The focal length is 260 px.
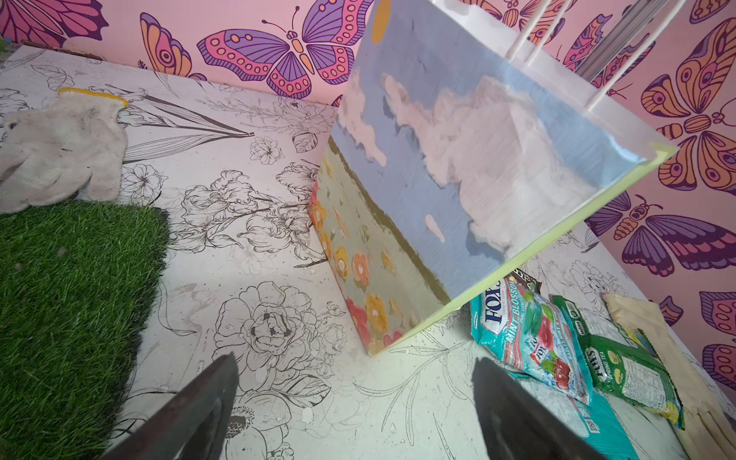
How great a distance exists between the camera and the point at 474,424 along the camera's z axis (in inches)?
11.34

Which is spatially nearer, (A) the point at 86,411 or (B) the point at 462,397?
(A) the point at 86,411

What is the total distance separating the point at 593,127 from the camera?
104 mm

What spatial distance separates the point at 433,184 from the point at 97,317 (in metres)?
0.30

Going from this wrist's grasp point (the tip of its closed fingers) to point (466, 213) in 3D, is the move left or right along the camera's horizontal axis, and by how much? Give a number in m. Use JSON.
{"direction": "right", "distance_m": 0.067}

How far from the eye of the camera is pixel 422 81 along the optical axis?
16.4cm

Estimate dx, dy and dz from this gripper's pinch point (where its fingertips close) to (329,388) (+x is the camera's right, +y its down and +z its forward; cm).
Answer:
(-2.7, 10.6, 16.9)

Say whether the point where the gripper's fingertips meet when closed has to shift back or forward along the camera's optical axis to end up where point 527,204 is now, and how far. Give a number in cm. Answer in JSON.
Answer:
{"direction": "forward", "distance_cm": 3.4}

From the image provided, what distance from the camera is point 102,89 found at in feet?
1.28

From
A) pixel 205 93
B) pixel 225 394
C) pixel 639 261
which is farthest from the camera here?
pixel 639 261

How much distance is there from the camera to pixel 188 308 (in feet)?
0.87

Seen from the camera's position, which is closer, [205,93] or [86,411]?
[86,411]

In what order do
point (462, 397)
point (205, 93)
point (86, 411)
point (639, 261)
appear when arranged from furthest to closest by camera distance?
point (639, 261)
point (205, 93)
point (462, 397)
point (86, 411)

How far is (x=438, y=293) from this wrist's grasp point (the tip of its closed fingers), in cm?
11.1

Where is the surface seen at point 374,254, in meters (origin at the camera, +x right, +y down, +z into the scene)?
(0.018, 0.027, 0.253)

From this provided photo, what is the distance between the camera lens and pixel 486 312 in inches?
13.60

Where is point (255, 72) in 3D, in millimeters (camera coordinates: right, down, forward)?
(-203, -290, 522)

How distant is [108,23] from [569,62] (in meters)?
0.99

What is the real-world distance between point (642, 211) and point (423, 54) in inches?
29.60

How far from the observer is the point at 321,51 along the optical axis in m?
0.52

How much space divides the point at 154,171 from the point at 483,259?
0.40 meters

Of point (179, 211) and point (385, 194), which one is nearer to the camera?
point (385, 194)

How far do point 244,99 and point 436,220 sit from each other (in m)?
0.46

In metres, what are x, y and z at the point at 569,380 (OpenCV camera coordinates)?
(0.266, 0.181, 0.320)

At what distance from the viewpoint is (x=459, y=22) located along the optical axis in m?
0.14

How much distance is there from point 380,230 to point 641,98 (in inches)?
30.82

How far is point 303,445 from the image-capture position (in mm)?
232
